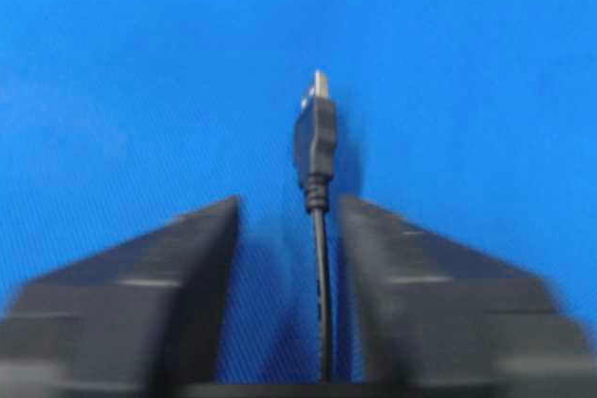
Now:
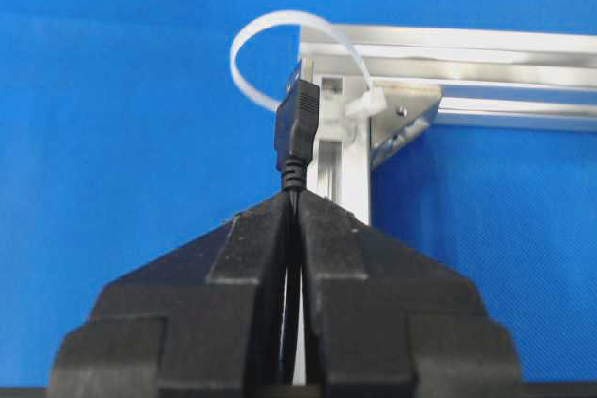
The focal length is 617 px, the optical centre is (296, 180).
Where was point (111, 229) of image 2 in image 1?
[453, 44]
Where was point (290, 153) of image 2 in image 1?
moved
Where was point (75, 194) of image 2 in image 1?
[410, 5]
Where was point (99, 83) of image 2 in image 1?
out of view
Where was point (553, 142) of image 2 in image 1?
out of view
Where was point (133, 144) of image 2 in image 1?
out of view
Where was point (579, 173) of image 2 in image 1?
out of view
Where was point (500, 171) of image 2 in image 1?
out of view
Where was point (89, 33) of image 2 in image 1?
out of view
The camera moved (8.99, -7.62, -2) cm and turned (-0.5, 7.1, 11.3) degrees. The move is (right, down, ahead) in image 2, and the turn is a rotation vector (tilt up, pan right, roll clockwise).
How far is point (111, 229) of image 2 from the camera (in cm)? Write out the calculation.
In image 1: (453, 44)
Lens distortion: small
Corrected for the turn = (453, 44) rotated by (0.5, -7.1, -11.3) degrees = (345, 21)
Disparity in x = 345 − 111 = 234 px
Pixels from centre = 345 − 296 = 49 px
Depth = (focal length × move right − pixels from centre × move ahead) / disparity = (617 × 8.99 − 49 × (-2)) / 234 = (5546.83 − (-98)) / 234 = 5644.83 / 234 = 24.1 cm
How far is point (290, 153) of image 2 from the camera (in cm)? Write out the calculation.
In image 1: it moved, so can't triangulate
Estimated depth ≈ 16.1 cm
